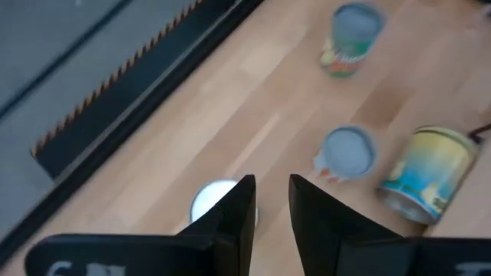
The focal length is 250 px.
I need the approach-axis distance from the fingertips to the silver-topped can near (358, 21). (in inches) 10.1 in
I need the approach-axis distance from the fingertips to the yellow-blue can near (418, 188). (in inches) 5.5 in
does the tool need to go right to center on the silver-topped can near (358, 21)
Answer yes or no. Yes
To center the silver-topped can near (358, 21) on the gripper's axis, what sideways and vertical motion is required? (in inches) Right: 5.2 in; up: 3.6 in
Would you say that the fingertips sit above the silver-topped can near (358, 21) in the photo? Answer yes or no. No
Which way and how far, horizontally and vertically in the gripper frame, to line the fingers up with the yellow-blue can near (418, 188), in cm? Right: 17.6 cm; down: 8.5 cm
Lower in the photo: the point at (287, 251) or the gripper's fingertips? The point at (287, 251)
